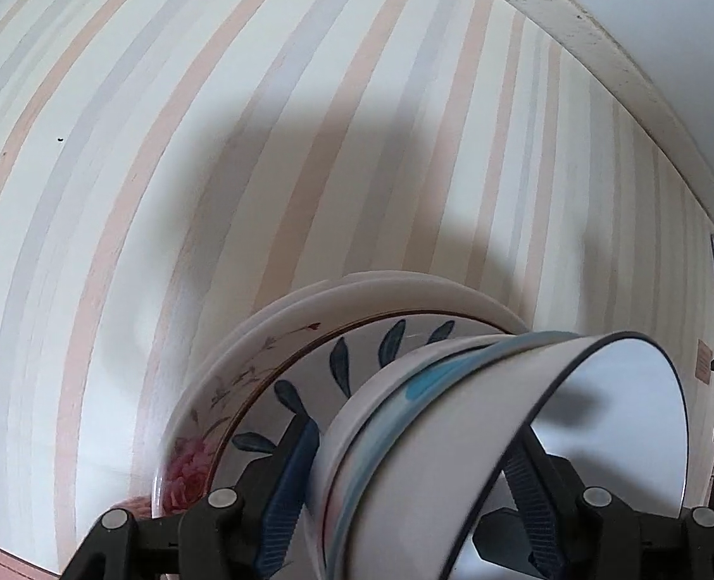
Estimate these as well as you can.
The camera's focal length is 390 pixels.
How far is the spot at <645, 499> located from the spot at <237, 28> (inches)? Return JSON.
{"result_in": 11.3}
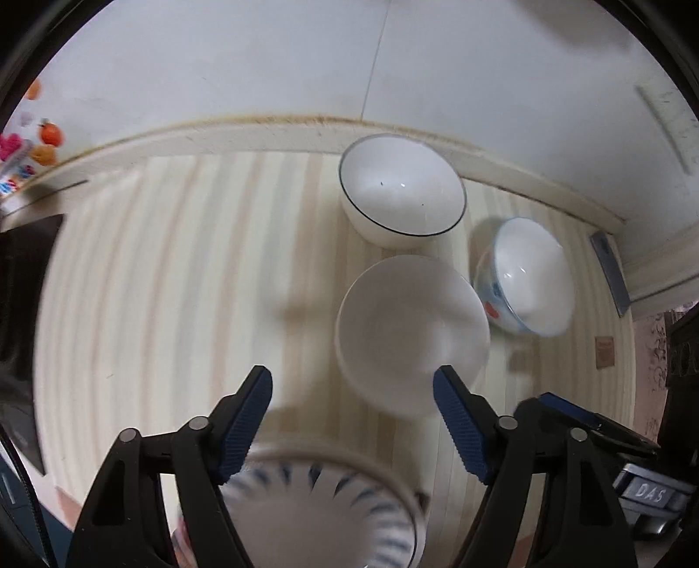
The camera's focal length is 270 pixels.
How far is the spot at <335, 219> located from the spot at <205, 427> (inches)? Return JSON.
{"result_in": 8.7}
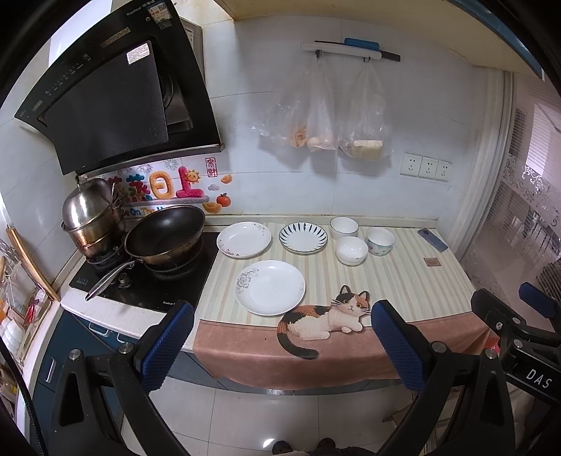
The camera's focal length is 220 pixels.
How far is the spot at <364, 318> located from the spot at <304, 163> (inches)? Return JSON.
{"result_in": 21.9}
